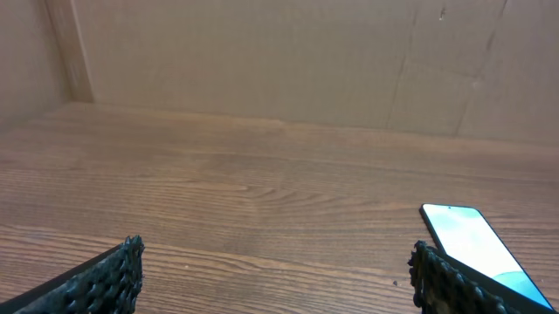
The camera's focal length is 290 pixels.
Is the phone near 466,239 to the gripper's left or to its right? right
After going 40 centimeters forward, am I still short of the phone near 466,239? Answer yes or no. No.
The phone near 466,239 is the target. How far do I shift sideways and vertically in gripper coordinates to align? Right: 21.7 centimeters, down: 15.8 centimeters.
